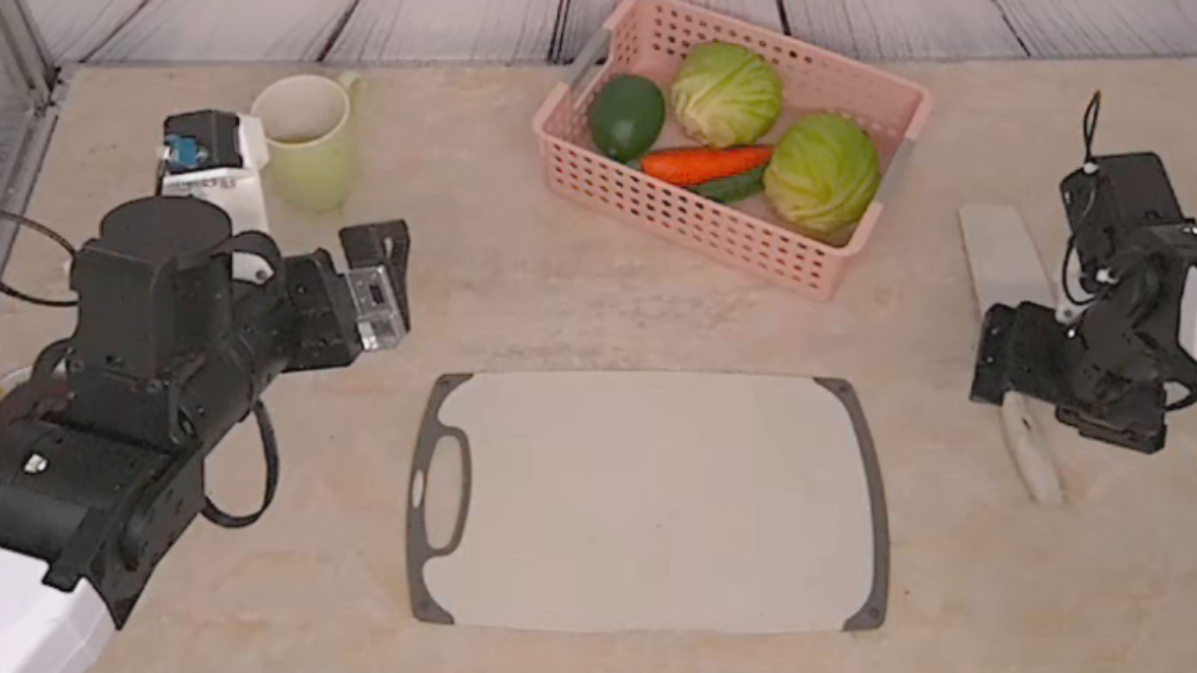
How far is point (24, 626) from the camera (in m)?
0.476
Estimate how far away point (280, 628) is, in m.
0.890
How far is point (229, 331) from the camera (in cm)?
58.9
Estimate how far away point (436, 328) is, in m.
1.052
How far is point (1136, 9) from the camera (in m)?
1.229
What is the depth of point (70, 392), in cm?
55.7
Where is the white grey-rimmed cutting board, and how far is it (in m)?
(679, 500), 0.952 m
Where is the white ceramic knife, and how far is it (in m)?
(1006, 270), 1.082 m
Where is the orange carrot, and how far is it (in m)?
(677, 168), 1.128 m
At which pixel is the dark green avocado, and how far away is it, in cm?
(624, 119), 114.9 cm
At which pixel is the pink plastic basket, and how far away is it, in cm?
(641, 36), 121.6 cm
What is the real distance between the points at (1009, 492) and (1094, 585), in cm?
8.3
